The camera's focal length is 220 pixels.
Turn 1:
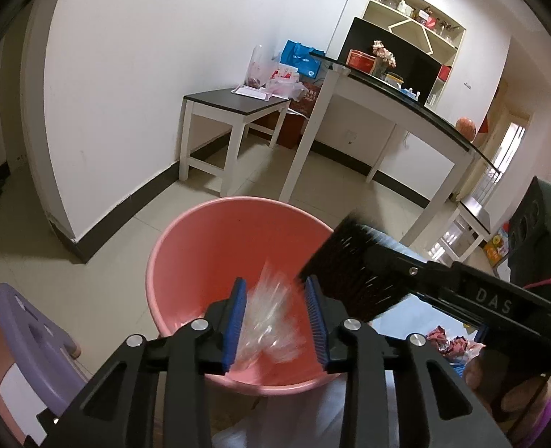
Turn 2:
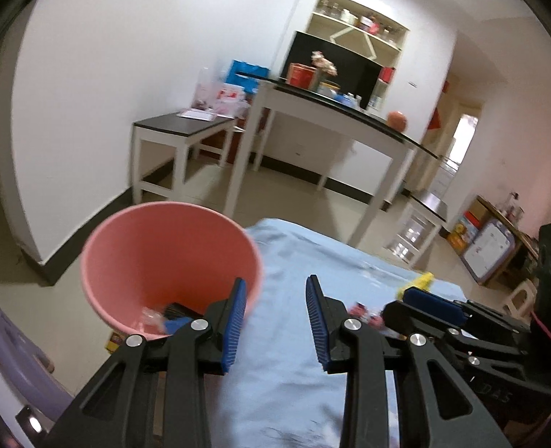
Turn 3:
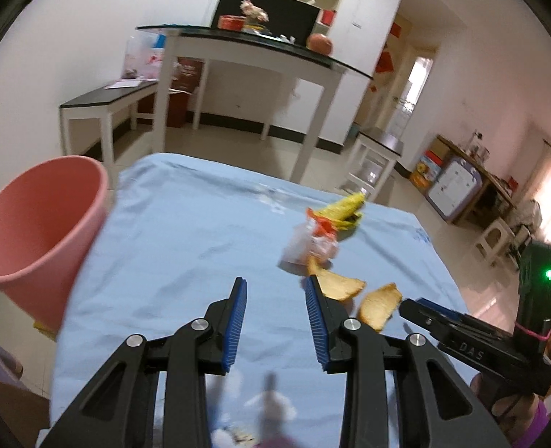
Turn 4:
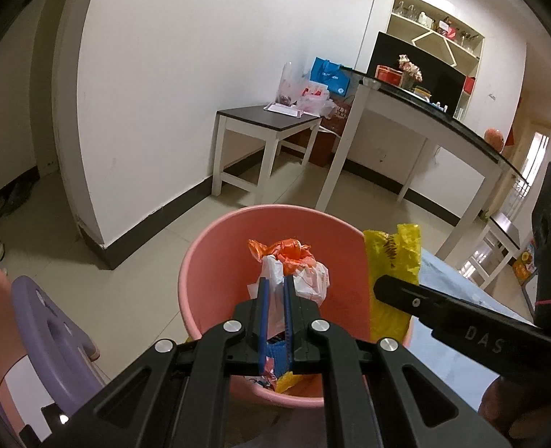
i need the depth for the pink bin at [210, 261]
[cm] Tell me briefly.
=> Around 21.5 centimetres.
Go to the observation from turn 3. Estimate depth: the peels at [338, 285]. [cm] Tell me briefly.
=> It's about 21.5 centimetres away.
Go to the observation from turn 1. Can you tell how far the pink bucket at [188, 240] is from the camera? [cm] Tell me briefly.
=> It's roughly 23.5 centimetres from the lens.
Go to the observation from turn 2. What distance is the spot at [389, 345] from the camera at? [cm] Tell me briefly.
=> Maybe 6.7 centimetres.
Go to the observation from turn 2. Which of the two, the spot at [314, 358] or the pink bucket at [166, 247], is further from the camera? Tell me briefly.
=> The pink bucket at [166, 247], I'd say.
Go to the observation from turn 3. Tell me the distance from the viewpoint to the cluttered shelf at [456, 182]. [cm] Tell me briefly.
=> Close to 181.8 centimetres.
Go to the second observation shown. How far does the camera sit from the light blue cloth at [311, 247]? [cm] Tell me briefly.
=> It's 37.1 centimetres away.
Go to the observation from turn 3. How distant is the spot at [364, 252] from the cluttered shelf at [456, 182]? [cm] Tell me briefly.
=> Close to 244.8 centimetres.
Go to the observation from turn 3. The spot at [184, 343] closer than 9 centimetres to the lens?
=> yes
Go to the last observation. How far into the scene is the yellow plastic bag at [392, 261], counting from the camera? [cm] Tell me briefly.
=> Close to 14.4 centimetres.
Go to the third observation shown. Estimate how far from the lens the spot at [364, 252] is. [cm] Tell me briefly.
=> Around 29.4 centimetres.
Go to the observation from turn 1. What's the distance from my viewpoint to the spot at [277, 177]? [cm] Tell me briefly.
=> 140.9 centimetres, roughly.
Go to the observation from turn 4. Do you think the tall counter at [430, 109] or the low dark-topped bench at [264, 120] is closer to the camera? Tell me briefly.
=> That would be the tall counter.
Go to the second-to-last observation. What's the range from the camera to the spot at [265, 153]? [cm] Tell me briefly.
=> Roughly 164.4 centimetres.
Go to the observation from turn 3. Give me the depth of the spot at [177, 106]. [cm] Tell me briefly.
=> Maybe 148.9 centimetres.
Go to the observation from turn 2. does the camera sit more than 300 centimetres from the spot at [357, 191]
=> no
